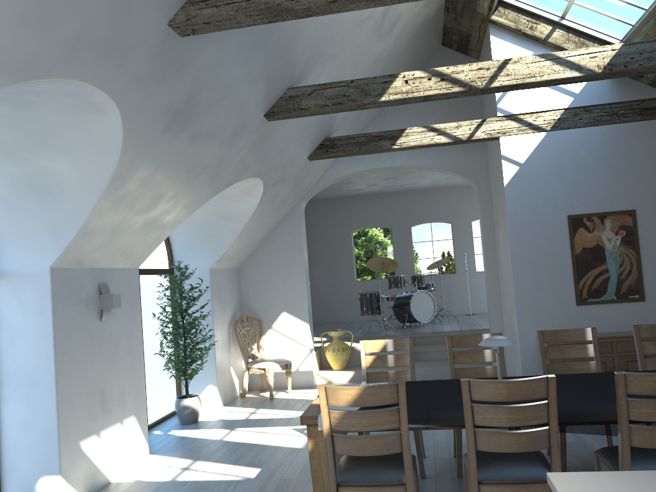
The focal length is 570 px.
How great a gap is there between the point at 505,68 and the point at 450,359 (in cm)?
253

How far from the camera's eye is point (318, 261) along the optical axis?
13610mm

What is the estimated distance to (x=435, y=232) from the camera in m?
13.3

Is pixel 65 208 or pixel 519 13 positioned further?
pixel 519 13

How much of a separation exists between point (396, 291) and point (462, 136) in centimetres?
685

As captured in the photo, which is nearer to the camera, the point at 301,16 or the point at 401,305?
the point at 301,16

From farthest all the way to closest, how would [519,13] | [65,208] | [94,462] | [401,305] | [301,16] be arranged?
[401,305] → [519,13] → [94,462] → [65,208] → [301,16]

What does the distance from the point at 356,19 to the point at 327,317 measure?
29.8 ft

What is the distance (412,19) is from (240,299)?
4.56 m

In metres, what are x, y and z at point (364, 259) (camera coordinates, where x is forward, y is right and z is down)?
(13.53, 0.86, 0.33)

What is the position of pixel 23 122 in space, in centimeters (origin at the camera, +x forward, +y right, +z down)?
(360, -193, -78)

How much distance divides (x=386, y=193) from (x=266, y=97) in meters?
8.64

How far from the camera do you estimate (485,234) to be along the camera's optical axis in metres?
7.98

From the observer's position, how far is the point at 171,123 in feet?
13.4

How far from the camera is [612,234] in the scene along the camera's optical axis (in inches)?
256

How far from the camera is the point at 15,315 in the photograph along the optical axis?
4.28m

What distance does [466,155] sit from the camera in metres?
8.07

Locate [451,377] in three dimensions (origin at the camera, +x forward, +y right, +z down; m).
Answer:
(4.77, 1.04, 1.11)

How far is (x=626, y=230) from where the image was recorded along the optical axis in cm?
648

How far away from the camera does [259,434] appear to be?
5957 mm

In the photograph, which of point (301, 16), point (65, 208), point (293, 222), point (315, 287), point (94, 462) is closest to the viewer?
point (301, 16)

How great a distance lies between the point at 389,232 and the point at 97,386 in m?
9.50
